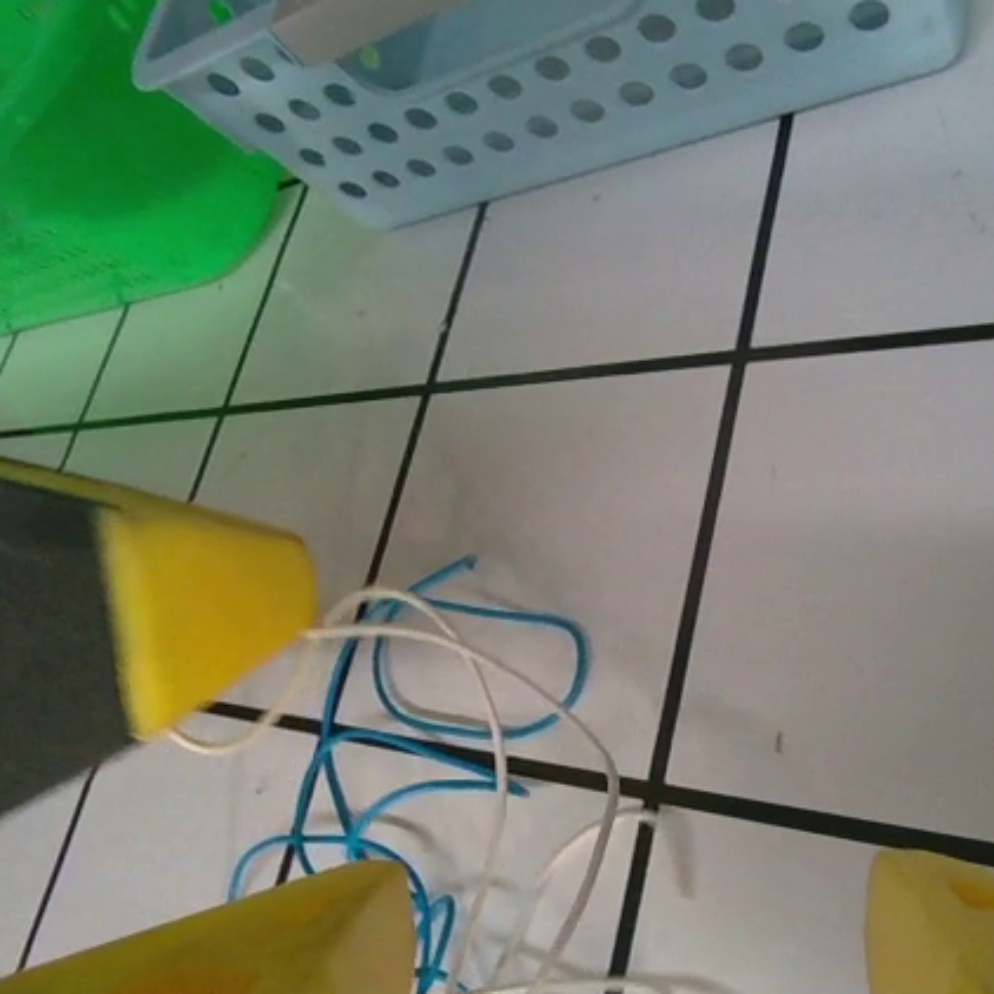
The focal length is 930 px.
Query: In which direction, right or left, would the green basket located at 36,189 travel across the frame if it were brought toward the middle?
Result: right
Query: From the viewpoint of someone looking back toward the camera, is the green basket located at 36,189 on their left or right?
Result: right
